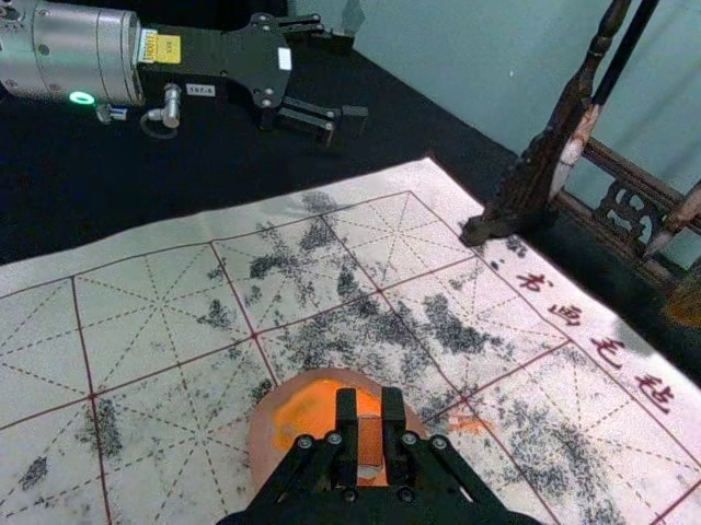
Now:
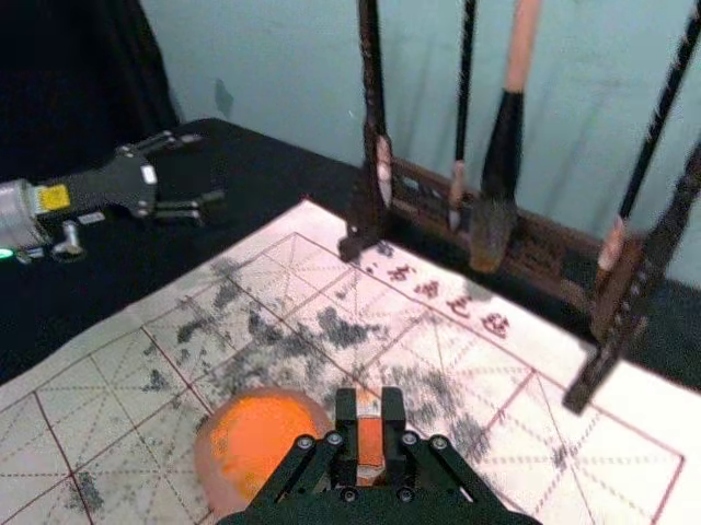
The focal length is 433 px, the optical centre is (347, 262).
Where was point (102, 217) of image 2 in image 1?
[213, 93]
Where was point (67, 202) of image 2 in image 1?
[178, 60]
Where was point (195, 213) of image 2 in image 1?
[329, 125]
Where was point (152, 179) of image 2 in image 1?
[288, 67]
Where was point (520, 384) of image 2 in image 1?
[689, 488]
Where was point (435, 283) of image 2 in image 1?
[576, 310]
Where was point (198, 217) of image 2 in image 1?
[331, 130]
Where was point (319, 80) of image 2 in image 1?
[488, 21]
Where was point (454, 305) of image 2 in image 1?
[600, 346]
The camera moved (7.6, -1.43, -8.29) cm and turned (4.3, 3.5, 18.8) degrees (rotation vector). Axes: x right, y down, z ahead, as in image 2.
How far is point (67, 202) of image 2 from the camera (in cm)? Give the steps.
In image 1: (178, 60)
Lens distortion: small
With the camera's turn undone = (178, 60) rotated by (-4.3, -3.5, -18.8) degrees = (100, 161)
Disparity in y = 161 − 202 = -41 px
Pixels from centre = 161 − 262 = -101 px
Depth = (focal length × move down − pixels from centre × move ahead) / disparity = (433 × (-1.43) − (-101) × (-8.29)) / (-41) = (-619.19 − 837.29) / (-41) = -1456.48 / (-41) = 35.5 cm
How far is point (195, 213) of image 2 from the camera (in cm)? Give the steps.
In image 1: (329, 125)
Lens distortion: small
With the camera's turn undone = (329, 125) rotated by (-4.3, -3.5, -18.8) degrees = (266, 176)
Disparity in x = 266 − 195 = 71 px
Pixels from centre = 266 − 347 = -81 px
Depth = (focal length × move right − pixels from centre × move ahead) / disparity = (433 × 7.6 − (-81) × (-8.29)) / 71 = (3290.8 − 671.49) / 71 = 2619.31 / 71 = 36.9 cm
